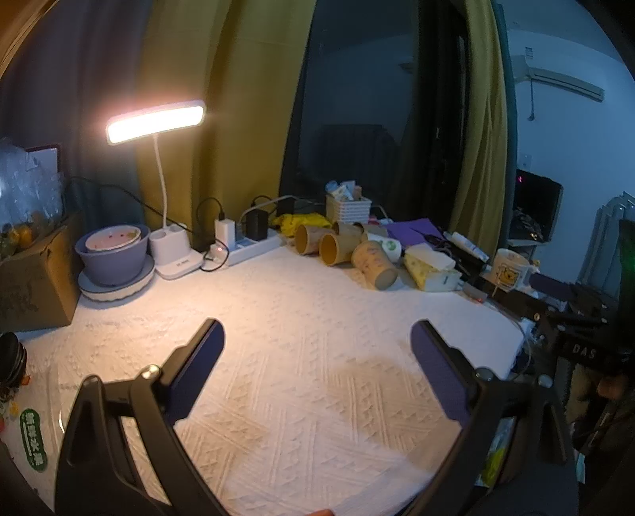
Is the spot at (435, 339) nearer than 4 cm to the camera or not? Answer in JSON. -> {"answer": false}
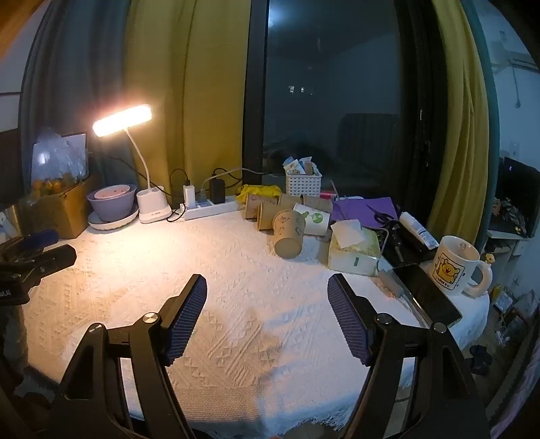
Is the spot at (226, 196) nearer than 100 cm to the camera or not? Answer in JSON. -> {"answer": true}
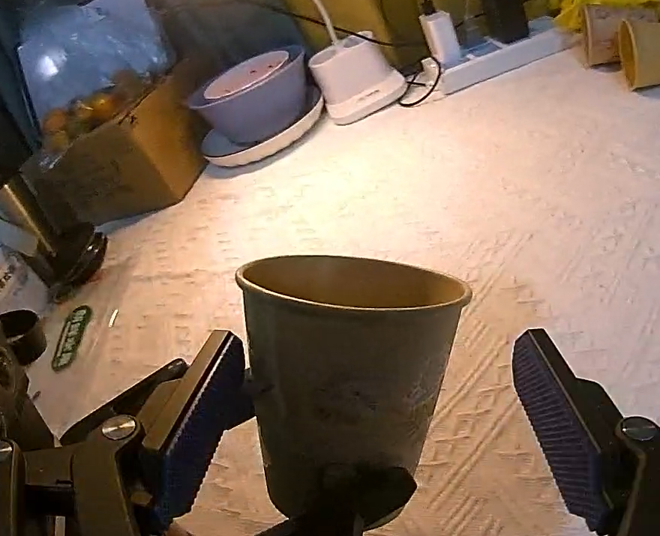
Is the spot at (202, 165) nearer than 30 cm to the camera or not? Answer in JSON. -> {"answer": false}
